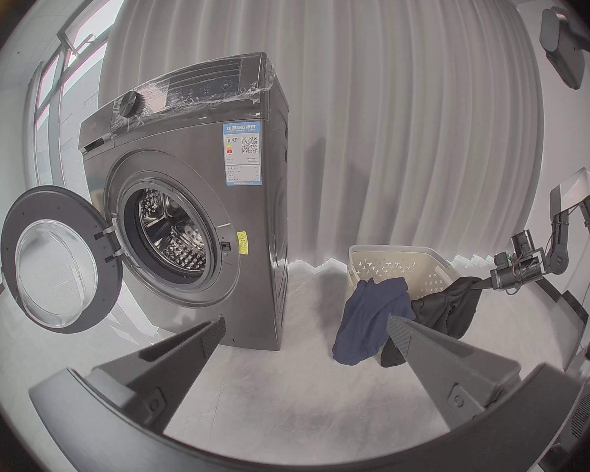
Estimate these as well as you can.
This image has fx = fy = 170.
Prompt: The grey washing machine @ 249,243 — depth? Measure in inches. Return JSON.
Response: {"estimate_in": 14.0}

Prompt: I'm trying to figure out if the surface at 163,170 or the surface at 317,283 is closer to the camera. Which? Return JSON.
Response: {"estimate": "surface at 163,170"}

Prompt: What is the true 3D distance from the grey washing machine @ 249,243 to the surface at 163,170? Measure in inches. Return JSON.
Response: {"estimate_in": 9.7}

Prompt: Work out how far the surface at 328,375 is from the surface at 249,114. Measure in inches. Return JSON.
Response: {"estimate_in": 29.8}

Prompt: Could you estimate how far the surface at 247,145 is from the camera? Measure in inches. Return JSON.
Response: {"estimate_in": 10.5}

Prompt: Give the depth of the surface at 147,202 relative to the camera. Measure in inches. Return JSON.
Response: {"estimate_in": 22.2}

